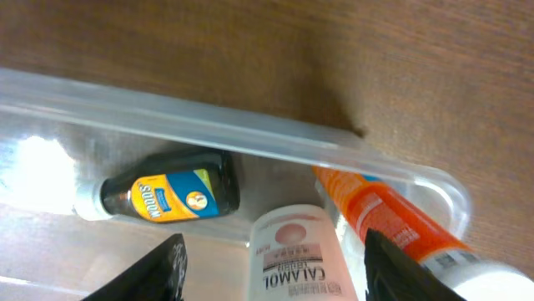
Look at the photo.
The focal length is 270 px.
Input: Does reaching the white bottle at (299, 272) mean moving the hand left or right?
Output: right
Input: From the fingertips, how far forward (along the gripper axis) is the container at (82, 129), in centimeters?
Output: ~11.8 cm
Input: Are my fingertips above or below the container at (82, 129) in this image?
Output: below
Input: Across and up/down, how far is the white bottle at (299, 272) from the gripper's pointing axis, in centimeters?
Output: 1.9 cm right; 5.4 cm down
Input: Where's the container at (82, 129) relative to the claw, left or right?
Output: left
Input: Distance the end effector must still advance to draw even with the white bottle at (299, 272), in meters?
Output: ~0.038 m
